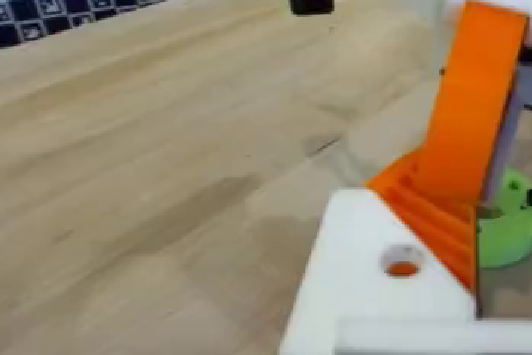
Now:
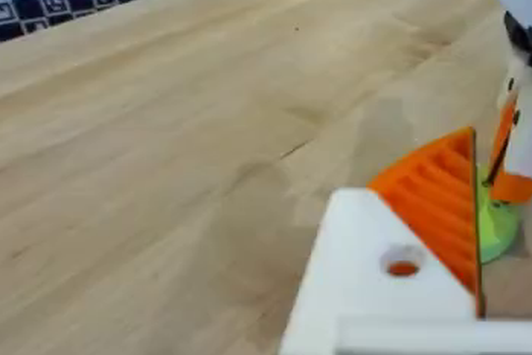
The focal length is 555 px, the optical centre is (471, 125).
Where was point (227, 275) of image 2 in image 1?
[259, 264]
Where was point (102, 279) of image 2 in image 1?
[141, 263]
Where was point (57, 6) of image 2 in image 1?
[102, 1]
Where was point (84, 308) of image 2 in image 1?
[123, 290]
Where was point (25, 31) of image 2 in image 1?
[71, 24]
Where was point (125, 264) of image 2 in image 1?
[162, 250]
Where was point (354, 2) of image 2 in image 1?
[387, 3]
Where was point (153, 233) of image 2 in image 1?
[189, 221]
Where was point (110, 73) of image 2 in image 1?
[153, 66]
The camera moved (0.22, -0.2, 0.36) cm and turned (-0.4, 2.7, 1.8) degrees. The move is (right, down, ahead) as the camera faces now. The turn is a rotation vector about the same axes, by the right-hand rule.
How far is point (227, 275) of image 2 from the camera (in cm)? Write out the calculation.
Same point in image 1: (259, 264)
Lens distortion: small
Without the rotation = (259, 264) rotated by (0.4, -2.7, -1.8) degrees = (233, 270)
Parallax in x = 233 - 227 = 6 px, too small to triangulate
Depth ~ 33.4 cm
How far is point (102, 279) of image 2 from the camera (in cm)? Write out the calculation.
Same point in image 1: (141, 263)
Lens distortion: small
Without the rotation = (141, 263) rotated by (0.4, -2.7, -1.8) degrees = (110, 274)
Parallax in x = 110 - 102 = 8 px, too small to triangulate
Depth ~ 32.2 cm
